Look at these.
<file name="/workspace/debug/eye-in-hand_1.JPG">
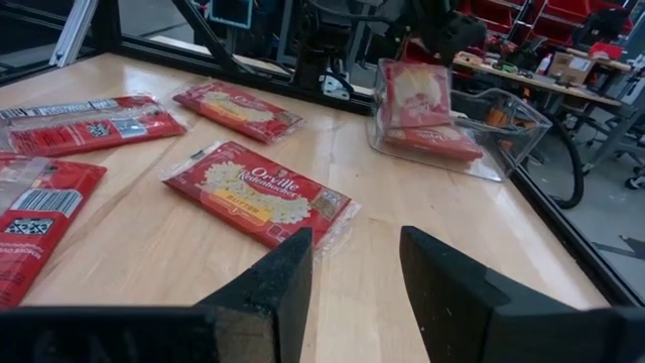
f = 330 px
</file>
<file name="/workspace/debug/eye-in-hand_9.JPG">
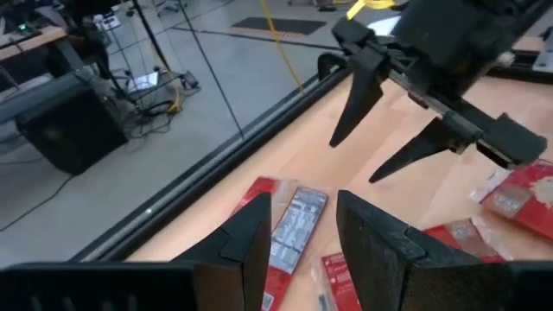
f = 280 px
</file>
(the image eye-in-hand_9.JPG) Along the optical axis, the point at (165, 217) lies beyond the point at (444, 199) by 2.0 inches.
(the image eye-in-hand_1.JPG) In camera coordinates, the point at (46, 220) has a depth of 9.3 inches.
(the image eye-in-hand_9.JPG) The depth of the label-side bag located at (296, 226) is 12.4 inches.
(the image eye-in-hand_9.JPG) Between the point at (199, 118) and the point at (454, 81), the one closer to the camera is the point at (454, 81).
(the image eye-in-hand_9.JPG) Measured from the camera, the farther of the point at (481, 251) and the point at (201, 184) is the point at (201, 184).
